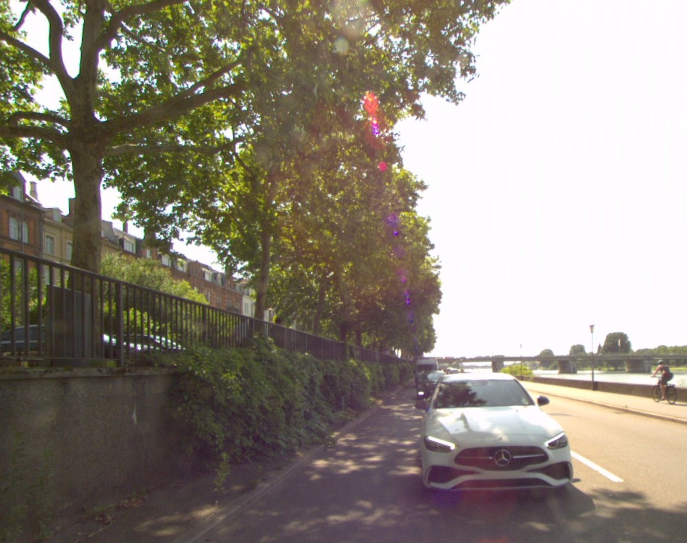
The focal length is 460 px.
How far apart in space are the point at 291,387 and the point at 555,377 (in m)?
30.3

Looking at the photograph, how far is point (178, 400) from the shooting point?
602 centimetres

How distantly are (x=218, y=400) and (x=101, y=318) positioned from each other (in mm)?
1700

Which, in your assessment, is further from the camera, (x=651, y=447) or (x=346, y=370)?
(x=346, y=370)

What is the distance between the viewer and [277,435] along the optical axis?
7.84m

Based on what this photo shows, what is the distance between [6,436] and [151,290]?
4466 cm

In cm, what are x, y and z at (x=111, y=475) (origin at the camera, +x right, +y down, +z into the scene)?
(-240, 215, 493)

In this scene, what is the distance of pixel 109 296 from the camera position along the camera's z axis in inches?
221

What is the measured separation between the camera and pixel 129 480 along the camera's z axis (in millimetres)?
5180

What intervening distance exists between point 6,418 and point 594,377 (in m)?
27.2

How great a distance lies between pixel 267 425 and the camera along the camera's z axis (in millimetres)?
7609

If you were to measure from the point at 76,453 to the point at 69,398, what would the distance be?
528 mm

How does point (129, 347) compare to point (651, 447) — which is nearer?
point (129, 347)

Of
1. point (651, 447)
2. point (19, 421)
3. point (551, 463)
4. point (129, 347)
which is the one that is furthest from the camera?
point (651, 447)

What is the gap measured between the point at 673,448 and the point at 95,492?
942 cm

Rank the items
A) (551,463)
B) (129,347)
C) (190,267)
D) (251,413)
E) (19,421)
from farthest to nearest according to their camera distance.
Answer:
(190,267), (251,413), (129,347), (551,463), (19,421)

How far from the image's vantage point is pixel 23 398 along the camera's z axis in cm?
412

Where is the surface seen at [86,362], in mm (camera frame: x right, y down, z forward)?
(-2632, 990, 5229)

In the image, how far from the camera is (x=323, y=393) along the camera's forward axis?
1326cm

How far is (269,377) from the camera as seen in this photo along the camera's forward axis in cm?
874

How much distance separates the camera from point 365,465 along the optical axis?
7.58m

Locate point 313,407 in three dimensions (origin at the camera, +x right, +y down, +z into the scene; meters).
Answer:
(-0.72, 3.29, 11.01)

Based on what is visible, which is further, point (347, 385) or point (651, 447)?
point (347, 385)
